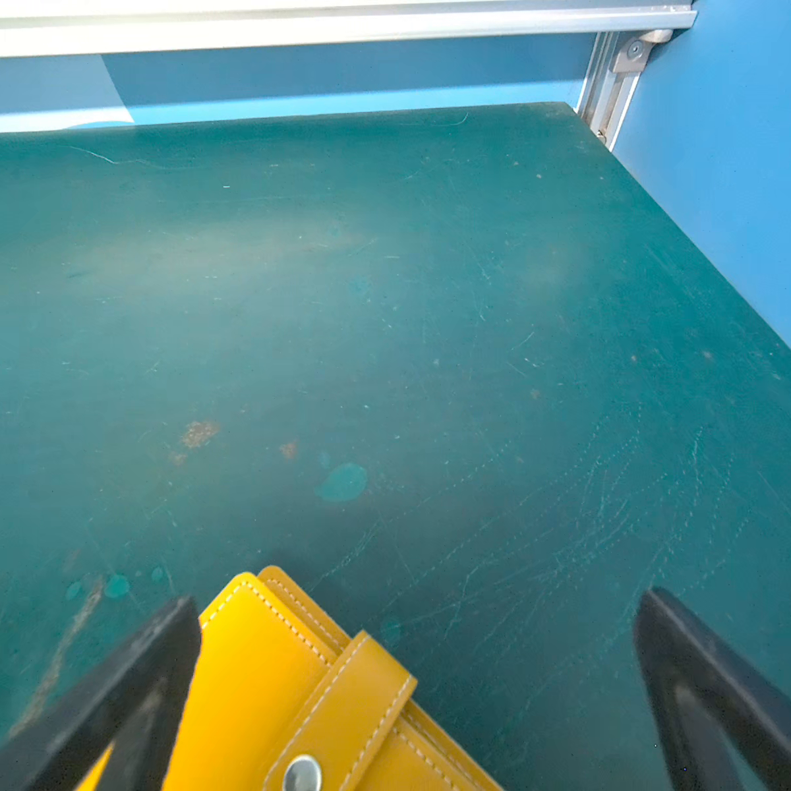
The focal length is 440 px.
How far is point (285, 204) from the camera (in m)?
0.308
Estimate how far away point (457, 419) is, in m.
0.208
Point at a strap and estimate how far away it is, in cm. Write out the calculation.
Position in the image: (348, 715)
Edges: (303, 704), (377, 750)
Apparent span = √((377 − 303)² + (750 − 704)²) = 87 px
Real span ≈ 2.3 cm
Distance = focal length × real span / apparent span = 440 × 2.3 / 87 = 11.6 cm
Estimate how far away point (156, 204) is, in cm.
30.3
